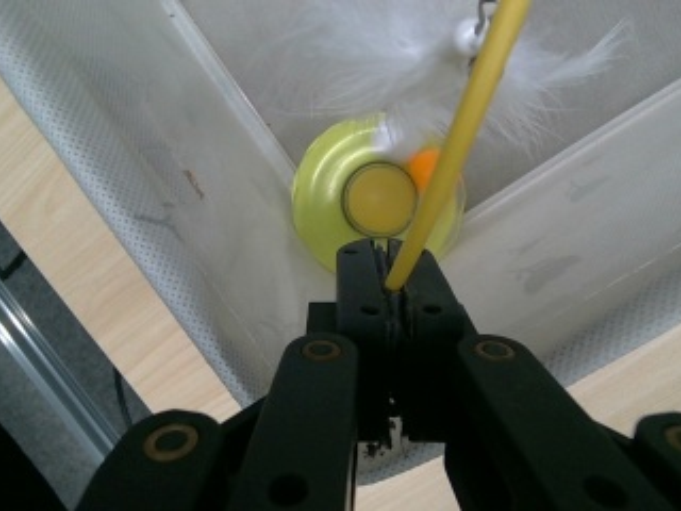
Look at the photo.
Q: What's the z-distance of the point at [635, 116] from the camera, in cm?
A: 25.0
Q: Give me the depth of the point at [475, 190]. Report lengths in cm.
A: 27.1
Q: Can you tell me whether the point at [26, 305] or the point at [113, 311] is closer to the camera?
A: point at [113, 311]
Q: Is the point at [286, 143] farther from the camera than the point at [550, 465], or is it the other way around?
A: point at [286, 143]
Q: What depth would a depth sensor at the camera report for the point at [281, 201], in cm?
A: 24.7
